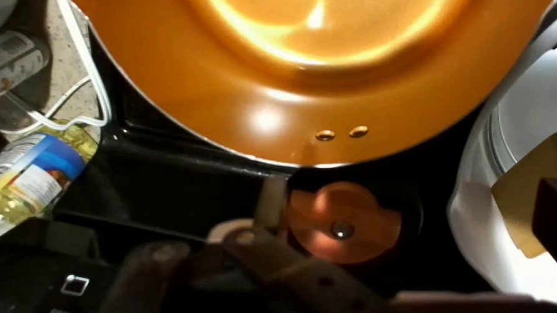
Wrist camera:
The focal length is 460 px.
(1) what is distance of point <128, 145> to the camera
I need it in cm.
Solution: 44.4 centimetres from the camera.
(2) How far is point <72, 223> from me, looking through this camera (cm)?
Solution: About 39.8 centimetres from the camera.
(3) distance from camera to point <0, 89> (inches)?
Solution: It's roughly 16.5 inches from the lens.
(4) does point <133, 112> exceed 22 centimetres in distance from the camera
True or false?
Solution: True.
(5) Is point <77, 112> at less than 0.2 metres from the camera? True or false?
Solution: False.
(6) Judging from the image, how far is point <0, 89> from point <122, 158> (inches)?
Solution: 4.5 inches or so.
